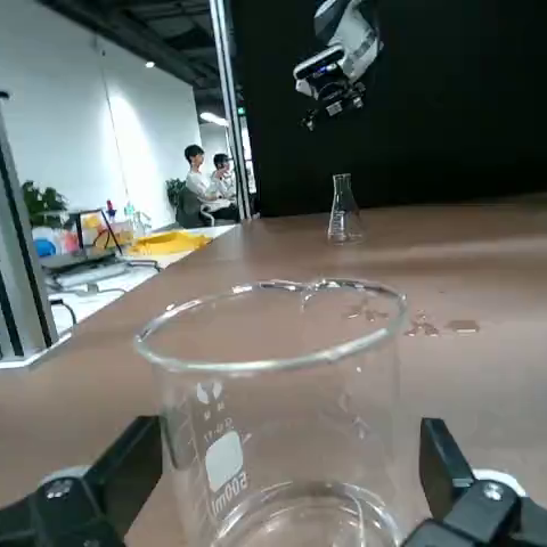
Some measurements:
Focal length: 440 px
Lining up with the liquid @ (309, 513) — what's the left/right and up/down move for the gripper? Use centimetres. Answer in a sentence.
Move 0.5 cm right and 4.0 cm down.
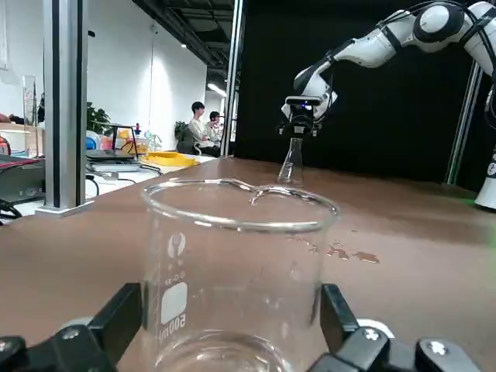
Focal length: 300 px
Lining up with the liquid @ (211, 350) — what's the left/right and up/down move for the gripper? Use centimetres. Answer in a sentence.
Move 1.1 cm left and 3.0 cm down.
